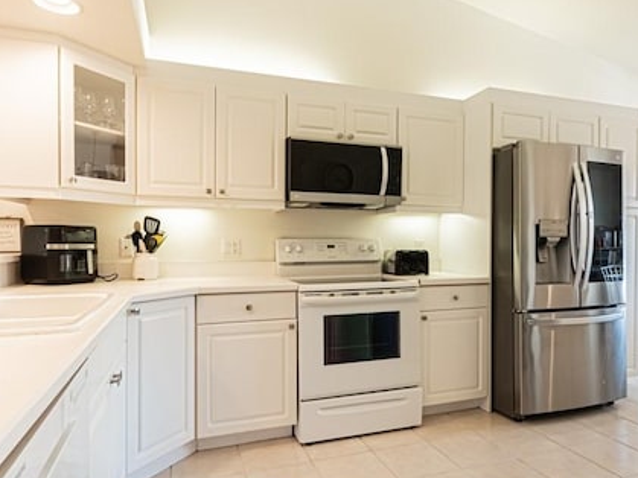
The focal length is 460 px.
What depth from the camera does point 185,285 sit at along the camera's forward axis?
8.50 feet

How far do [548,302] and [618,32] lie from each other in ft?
8.14

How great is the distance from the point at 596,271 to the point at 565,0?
6.81 feet

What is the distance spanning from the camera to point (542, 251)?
2889 mm

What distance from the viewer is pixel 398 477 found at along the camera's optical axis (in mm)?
2253

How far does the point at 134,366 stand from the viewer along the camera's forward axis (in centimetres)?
220

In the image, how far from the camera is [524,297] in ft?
9.38

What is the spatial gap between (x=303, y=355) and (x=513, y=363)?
1398 millimetres

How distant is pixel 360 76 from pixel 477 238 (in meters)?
1.51

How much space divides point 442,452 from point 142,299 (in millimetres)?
1781

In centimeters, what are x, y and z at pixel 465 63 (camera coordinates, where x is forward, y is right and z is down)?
(381, 122, -145)

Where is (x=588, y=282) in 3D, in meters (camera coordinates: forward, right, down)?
(2.95, 1.82, 0.29)

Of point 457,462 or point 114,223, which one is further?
point 114,223

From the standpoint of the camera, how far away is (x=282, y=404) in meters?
2.66

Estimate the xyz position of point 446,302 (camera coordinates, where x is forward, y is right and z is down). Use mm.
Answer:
(3019, 862, 425)

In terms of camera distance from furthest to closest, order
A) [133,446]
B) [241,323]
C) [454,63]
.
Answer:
1. [454,63]
2. [241,323]
3. [133,446]

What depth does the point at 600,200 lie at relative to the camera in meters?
3.04

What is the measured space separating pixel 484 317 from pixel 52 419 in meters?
2.74

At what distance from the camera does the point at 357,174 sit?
3.01 meters

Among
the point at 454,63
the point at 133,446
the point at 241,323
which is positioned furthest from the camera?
the point at 454,63

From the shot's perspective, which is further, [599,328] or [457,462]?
[599,328]

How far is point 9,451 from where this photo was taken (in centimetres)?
70

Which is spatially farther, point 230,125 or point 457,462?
point 230,125
